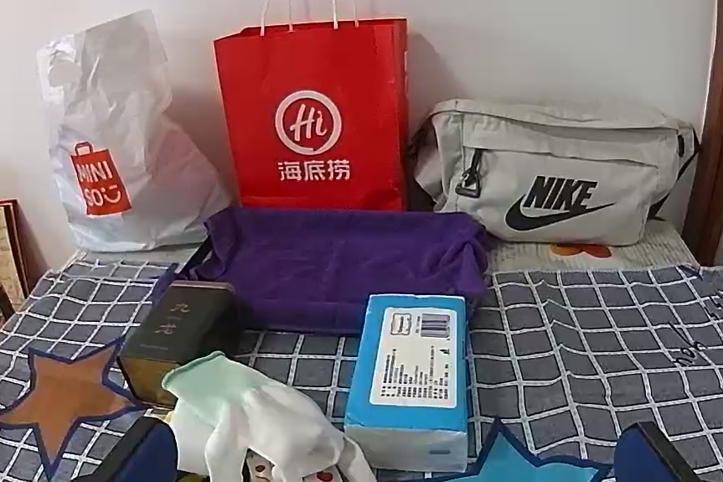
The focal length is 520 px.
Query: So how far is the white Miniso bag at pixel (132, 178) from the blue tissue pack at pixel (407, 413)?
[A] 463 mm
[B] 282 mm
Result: [A]
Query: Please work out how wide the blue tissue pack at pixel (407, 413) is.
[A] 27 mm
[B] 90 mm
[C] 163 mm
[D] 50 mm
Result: [B]
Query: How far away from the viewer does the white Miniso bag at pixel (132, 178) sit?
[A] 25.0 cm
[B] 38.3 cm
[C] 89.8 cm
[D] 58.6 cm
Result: [D]
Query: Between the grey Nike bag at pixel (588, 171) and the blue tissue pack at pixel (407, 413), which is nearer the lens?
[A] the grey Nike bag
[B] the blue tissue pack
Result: [B]
